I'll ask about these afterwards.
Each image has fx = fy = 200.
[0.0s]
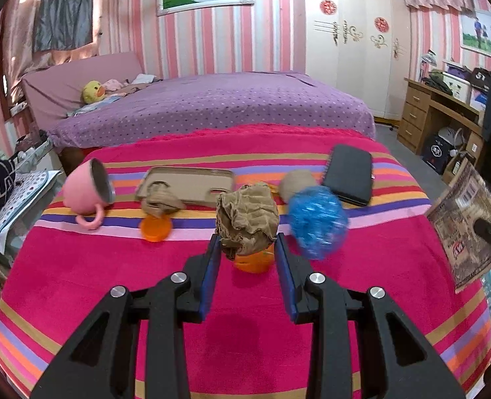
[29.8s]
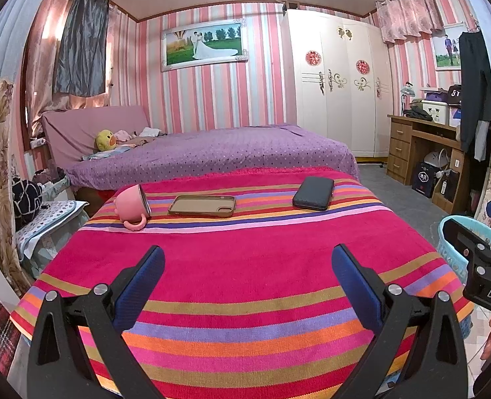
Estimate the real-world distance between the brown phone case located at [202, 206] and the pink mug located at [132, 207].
6.2 in

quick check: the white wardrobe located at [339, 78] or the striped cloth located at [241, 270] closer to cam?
The striped cloth

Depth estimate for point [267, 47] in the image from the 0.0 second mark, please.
86.0 in

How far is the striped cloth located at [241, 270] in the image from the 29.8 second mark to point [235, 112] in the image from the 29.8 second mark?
116.4 in

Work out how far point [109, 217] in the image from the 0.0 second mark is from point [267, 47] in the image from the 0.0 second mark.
113.3 in

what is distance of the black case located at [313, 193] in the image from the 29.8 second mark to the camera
17.9 in

